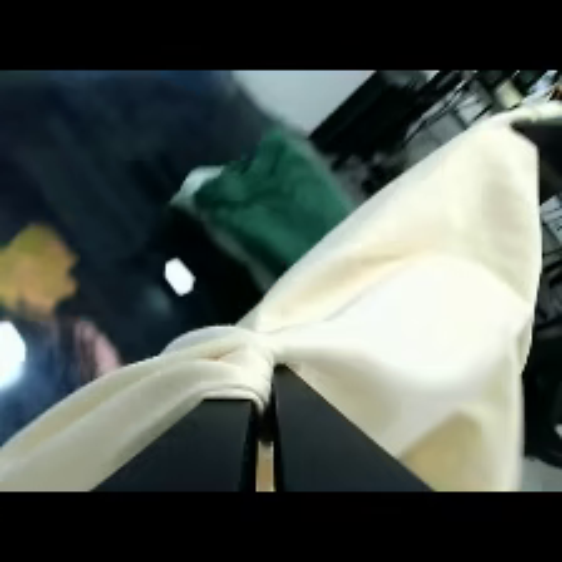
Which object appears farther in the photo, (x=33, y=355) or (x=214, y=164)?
(x=214, y=164)

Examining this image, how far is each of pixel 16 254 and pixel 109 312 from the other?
4.48 inches

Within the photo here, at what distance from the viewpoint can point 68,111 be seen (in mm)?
785

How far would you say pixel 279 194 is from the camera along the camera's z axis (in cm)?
83.7

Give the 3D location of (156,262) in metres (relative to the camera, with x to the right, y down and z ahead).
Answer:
(-0.131, -0.036, 0.751)

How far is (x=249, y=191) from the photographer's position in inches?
32.42

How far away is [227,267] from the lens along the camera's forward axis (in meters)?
0.830

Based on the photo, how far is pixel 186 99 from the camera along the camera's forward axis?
974mm

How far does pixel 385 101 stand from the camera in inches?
110.19

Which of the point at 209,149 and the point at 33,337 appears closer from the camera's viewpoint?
the point at 33,337

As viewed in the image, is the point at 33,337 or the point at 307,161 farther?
the point at 307,161

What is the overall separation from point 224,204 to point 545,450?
4.421 ft

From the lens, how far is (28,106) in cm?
74.1

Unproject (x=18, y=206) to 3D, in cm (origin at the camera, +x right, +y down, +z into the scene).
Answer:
(-26.6, -9.2, 65.9)

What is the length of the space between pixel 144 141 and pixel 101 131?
0.214 feet

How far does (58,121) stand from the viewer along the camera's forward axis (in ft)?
2.503

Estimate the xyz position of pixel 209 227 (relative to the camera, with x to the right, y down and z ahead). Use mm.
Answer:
(-72, -87, 824)

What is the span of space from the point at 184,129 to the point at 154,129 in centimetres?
5.7

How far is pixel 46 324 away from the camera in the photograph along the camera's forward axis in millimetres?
610

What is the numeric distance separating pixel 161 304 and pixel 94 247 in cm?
10.3

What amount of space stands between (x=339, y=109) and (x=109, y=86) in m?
1.983
